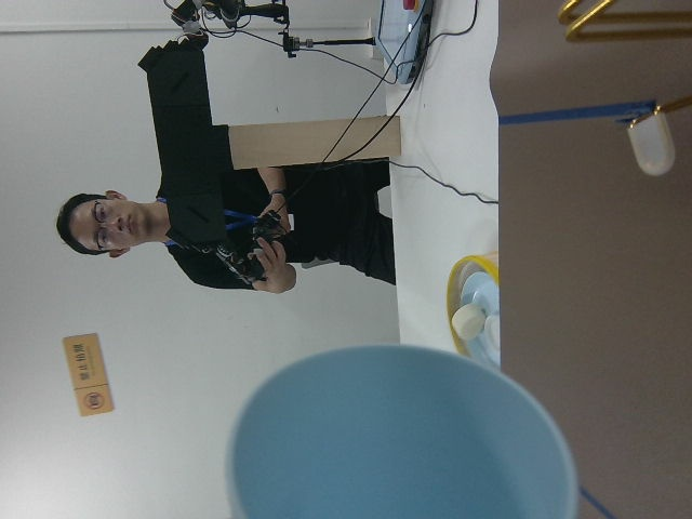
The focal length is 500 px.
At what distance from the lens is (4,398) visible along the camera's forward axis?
2.240 meters

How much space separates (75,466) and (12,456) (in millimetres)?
270

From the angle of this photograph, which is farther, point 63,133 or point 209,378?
point 209,378

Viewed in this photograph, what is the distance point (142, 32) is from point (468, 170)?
1.891 m

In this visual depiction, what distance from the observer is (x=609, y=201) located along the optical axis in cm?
44.3

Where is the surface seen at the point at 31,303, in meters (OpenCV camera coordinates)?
(-1.391, 0.185, 2.217)

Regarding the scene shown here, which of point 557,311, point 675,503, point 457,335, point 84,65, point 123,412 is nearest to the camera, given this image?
point 675,503

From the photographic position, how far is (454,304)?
88.4 centimetres

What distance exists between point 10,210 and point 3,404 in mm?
875

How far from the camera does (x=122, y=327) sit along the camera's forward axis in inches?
91.76

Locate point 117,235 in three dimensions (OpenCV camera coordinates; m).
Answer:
(-0.664, -0.077, 1.457)

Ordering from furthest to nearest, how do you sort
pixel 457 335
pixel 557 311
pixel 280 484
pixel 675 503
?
pixel 457 335
pixel 557 311
pixel 675 503
pixel 280 484

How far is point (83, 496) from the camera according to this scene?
238.4 centimetres

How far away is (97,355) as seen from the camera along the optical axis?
7.589 ft

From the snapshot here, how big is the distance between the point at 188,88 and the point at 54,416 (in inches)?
76.57

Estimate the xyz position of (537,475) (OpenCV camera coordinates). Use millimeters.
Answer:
(80, 89, 208)

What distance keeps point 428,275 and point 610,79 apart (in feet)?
2.406

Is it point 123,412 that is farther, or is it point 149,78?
point 123,412

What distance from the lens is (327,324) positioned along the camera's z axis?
260.6cm

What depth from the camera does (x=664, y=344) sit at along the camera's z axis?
40.6 cm

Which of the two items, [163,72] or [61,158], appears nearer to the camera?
[163,72]

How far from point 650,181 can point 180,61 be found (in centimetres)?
92.3

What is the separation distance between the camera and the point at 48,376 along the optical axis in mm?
2275
